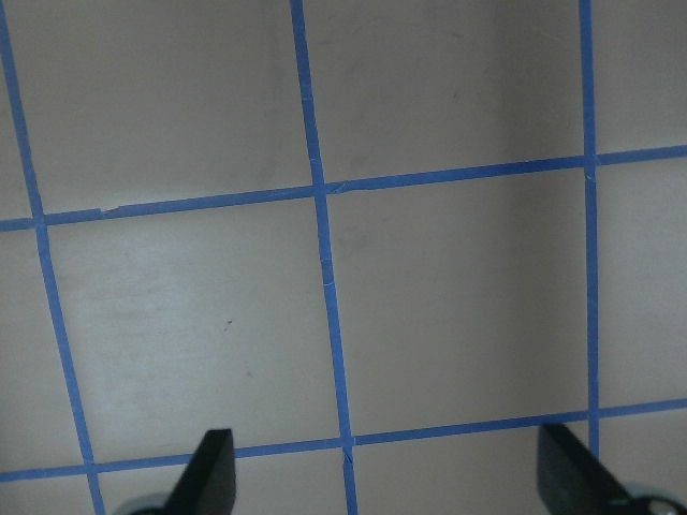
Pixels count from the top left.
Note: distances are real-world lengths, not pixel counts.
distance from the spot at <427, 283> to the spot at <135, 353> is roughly 10.8 inches
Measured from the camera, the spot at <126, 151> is 16.8 inches away.
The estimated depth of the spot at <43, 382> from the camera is 18.1 inches.
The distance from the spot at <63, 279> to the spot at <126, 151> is 5.0 inches.
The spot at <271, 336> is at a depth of 18.0 inches.
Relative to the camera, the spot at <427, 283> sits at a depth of 17.8 inches.
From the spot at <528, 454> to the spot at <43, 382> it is 18.2 inches.
